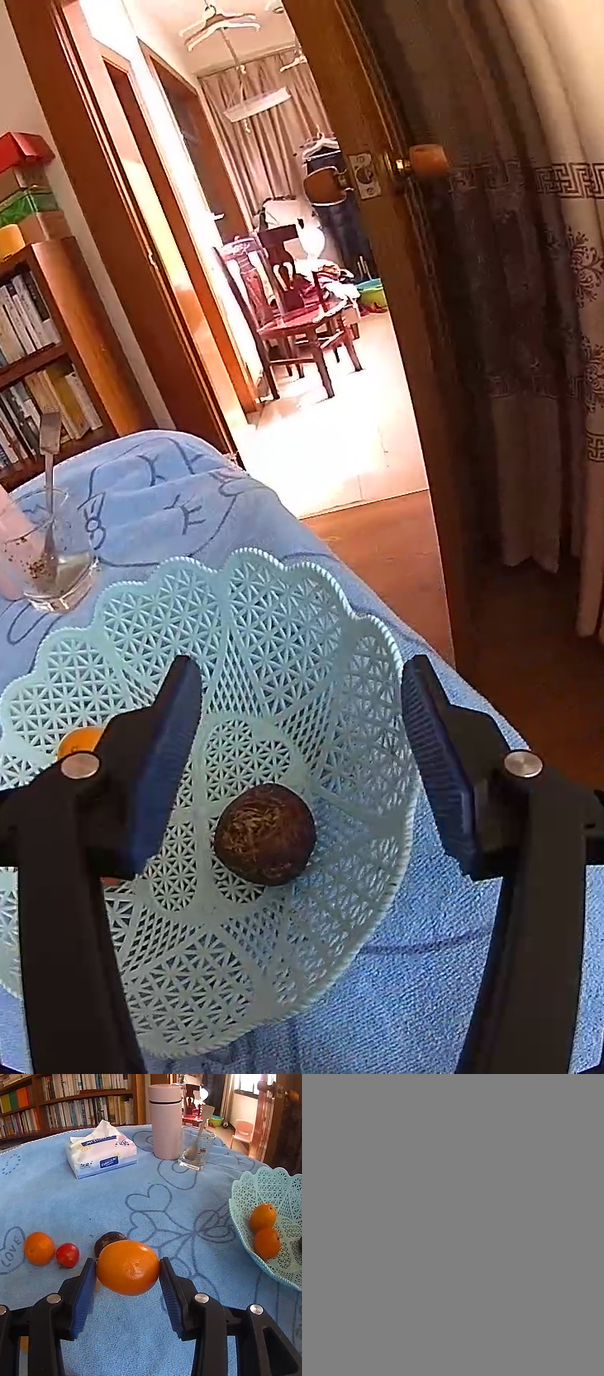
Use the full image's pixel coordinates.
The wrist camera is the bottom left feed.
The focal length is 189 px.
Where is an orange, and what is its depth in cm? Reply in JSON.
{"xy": [127, 1267], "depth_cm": 10.6}
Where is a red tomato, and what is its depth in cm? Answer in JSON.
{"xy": [67, 1255], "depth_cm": 19.5}
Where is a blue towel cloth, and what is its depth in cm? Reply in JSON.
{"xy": [56, 1208], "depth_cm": 27.5}
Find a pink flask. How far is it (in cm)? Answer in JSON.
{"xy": [165, 1123], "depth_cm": 32.9}
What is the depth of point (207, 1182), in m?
0.311
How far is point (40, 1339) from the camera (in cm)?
4.9
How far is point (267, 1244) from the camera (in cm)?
17.5
